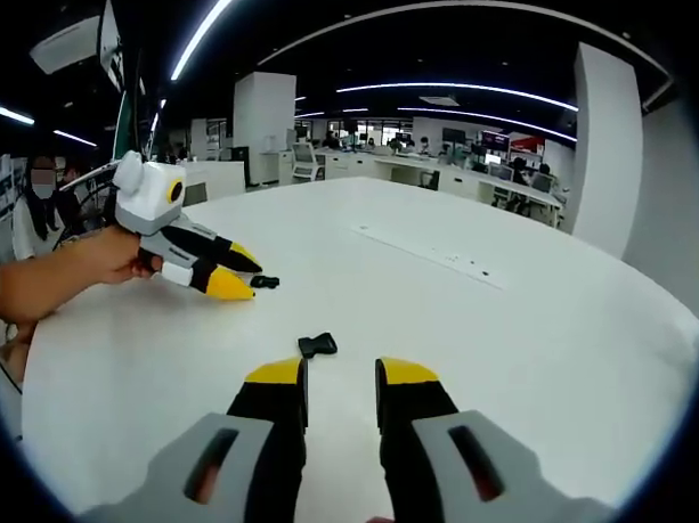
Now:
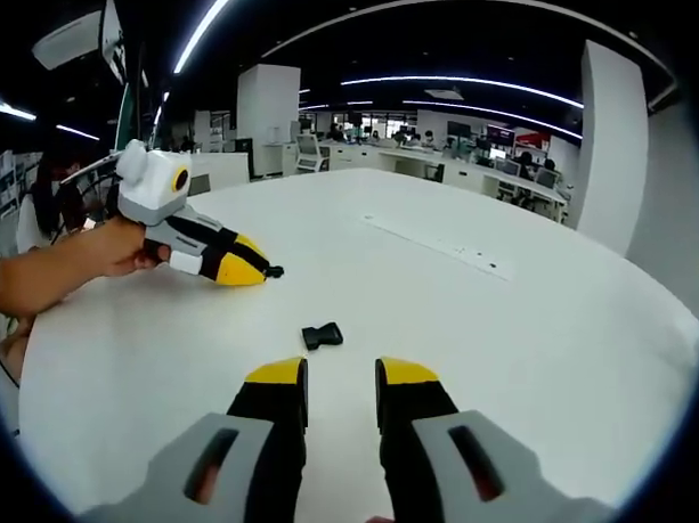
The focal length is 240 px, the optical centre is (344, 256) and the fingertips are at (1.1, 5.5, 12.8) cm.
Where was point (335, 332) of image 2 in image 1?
[329, 342]
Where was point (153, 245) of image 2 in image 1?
[147, 255]
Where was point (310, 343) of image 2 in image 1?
[306, 352]
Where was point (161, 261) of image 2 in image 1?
[154, 271]
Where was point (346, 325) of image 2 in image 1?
[340, 334]
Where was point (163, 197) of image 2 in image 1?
[159, 208]
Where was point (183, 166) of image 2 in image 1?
[177, 179]
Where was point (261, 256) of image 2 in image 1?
[255, 264]
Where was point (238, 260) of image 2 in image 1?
[228, 273]
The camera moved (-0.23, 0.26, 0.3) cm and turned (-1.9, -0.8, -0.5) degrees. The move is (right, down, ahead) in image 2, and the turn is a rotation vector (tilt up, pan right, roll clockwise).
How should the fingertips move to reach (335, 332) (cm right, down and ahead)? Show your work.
In image 1: (329, 342)
Lens distortion: small
Corrected for the turn = (329, 342) rotated by (1.9, 0.8, 0.5) degrees = (332, 333)
Shift in x = 332 - 335 = -3 px, too small to triangulate
Estimated depth: about 17.8 cm
Right of the camera: about -0.7 cm
Down from the camera: about 5.9 cm
Offset = (right, down, depth) - fingertips = (-0.7, 5.9, 17.8) - (1.1, 5.5, 12.8) = (-1.8, 0.4, 5.0) cm
Between the fingers? no
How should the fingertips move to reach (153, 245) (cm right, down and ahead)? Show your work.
In image 1: (147, 255)
Lens distortion: too large to triangulate
Estimated depth: about 17.7 cm
Right of the camera: about -18.4 cm
Down from the camera: about -1.0 cm
Offset = (right, down, depth) - fingertips = (-18.4, -1.0, 17.7) - (1.1, 5.5, 12.8) = (-19.5, -6.5, 4.9) cm
Between the fingers? no
